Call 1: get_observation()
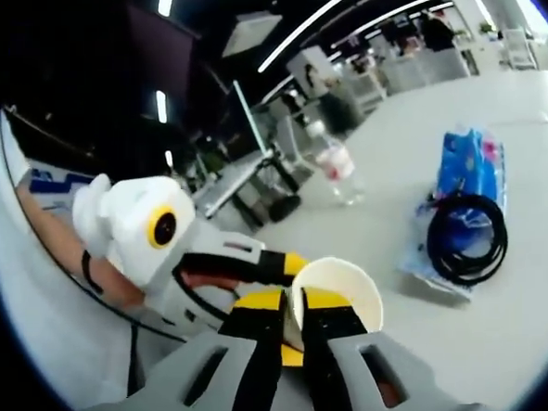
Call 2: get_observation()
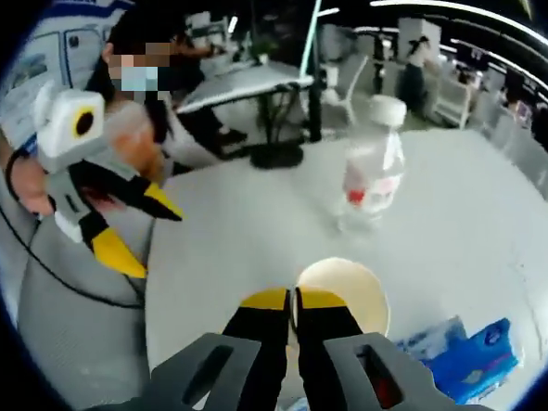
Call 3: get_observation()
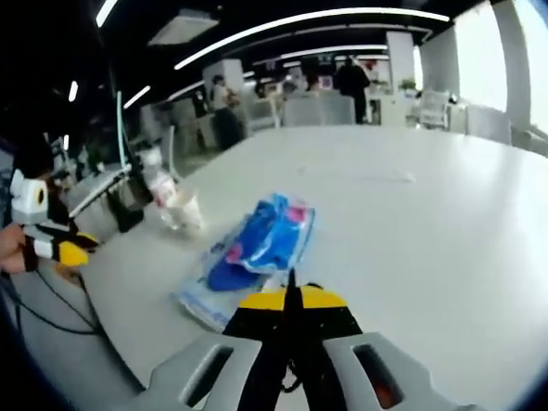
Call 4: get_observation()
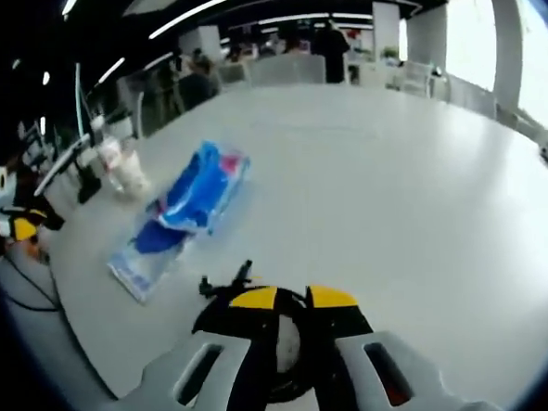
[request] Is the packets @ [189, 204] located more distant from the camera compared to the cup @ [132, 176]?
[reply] no
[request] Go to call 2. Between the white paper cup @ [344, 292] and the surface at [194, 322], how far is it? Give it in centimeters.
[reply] 16.9
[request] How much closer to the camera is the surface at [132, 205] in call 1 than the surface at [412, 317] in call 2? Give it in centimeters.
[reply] 6.3
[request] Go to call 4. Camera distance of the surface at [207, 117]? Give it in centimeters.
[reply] 61.7
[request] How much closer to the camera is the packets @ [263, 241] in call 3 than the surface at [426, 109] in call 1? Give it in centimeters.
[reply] 20.4
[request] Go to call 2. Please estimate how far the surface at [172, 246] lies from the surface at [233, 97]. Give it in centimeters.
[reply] 27.0
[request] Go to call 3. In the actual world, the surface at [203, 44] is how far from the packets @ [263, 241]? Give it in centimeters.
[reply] 439.3
